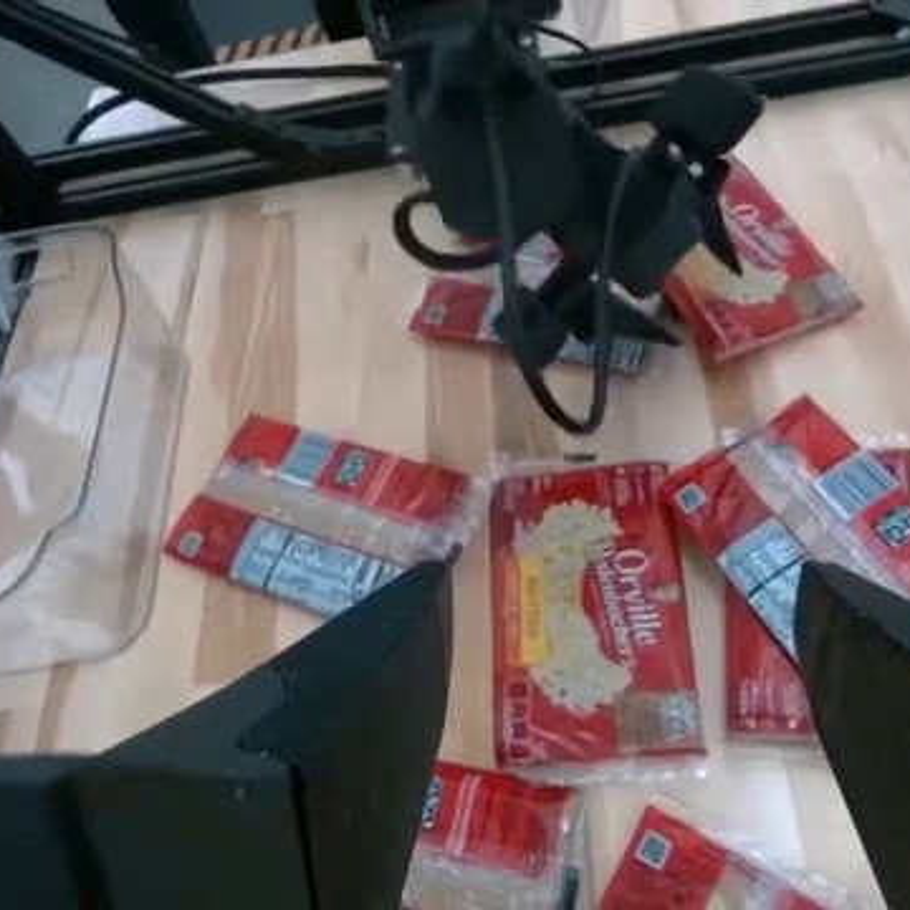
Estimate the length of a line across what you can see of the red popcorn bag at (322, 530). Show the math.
True size ≈ 10.2 cm
Opposite edges: (299, 601), (352, 443)
Size in pixels = sqrt((352 - 299)^2 + (601 - 443)^2) = 167 px
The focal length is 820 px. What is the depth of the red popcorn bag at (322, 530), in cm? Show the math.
Depth = focal length * true size / size in pixels = 820 * 10.2 / 167 = 50.1 cm
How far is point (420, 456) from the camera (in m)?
0.501
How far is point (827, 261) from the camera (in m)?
0.534
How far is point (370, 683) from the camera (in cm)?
7.1
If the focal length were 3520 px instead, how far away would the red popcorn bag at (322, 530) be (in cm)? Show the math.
Depth = focal length * true size / size in pixels = 3520 * 10.2 / 167 = 215.0 cm
